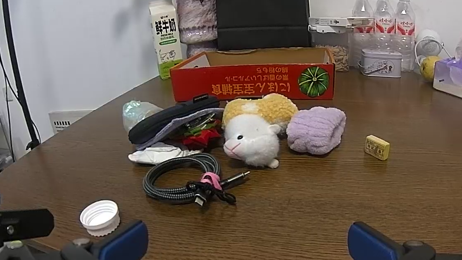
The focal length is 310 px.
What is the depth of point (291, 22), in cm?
76.2
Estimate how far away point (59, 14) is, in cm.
105.0
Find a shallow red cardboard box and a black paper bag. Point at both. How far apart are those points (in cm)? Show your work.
Shallow red cardboard box: pixel (299, 72), depth ~ 56.2 cm
Black paper bag: pixel (263, 6), depth ~ 76.6 cm
Offset in the image plane ~ 24.8 cm
Depth offset = 76.6 - 56.2 = 20.4 cm
Distance = sqrt(offset in the image plane**2 + depth offset**2) = sqrt(24.8**2 + 20.4**2) = 32.1 cm
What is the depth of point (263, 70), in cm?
57.3
